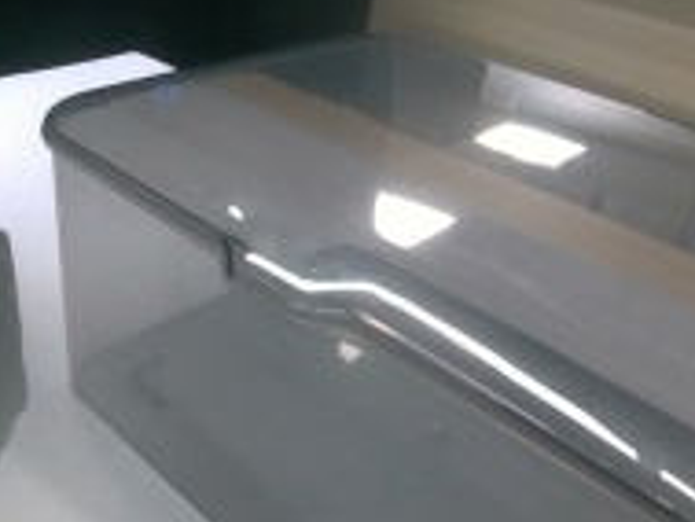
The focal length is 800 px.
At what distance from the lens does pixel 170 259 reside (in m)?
0.210

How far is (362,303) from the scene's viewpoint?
0.551ft

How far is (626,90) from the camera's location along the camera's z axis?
4.740ft

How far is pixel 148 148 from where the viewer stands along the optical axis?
221mm

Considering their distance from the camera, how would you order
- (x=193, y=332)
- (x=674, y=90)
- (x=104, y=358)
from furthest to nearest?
(x=674, y=90) > (x=104, y=358) > (x=193, y=332)

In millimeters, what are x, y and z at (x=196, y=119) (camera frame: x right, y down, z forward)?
(-46, -44, 242)

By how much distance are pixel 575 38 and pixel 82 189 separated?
1391mm

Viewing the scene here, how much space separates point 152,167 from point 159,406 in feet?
0.239

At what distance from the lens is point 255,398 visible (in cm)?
20.4

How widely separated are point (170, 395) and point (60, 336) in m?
0.093

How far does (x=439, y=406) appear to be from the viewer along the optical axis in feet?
0.527

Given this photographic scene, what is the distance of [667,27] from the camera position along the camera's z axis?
135.4 cm

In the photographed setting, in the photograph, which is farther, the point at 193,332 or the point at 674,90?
the point at 674,90

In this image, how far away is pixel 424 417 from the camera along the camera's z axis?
164 mm

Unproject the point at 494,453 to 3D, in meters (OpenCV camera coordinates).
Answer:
(0.028, 0.036, 0.155)

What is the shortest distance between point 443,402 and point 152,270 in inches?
3.79

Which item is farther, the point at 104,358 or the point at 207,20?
the point at 207,20
